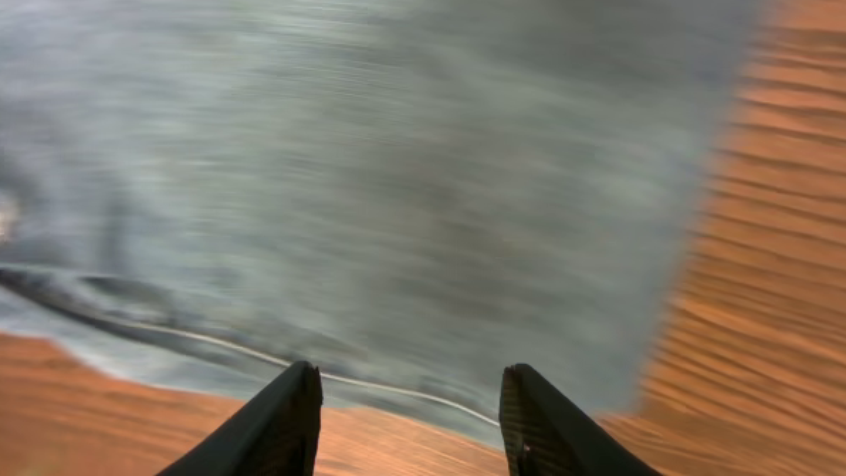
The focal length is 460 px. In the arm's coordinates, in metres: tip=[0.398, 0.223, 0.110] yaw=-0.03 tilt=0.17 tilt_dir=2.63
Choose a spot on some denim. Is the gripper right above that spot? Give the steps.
Denim: pixel (342, 165)
Going straight down, the gripper lands at: (449, 208)
Gap right in the image ≈ -0.049 m
Gap up in the image ≈ 0.018 m
Image right, in the arm's axes = (cos(yaw), sin(yaw)) = (cos(-0.03), sin(-0.03)) = (1.000, -0.030)
Image up, in the arm's axes = (-sin(yaw), cos(yaw)) = (0.030, 1.000)
Move = gap right × image right + gap up × image up = -0.049 × (1.000, -0.030) + 0.018 × (0.030, 1.000) = (-0.048, 0.019) m
New position = tip + move = (0.398, 0.223) + (-0.048, 0.019) = (0.350, 0.242) m
Length of the move = √((-0.048)² + 0.019²) = 0.052 m
Lined up (within 0.02 m)? 0.052 ≥ 0.02, so no
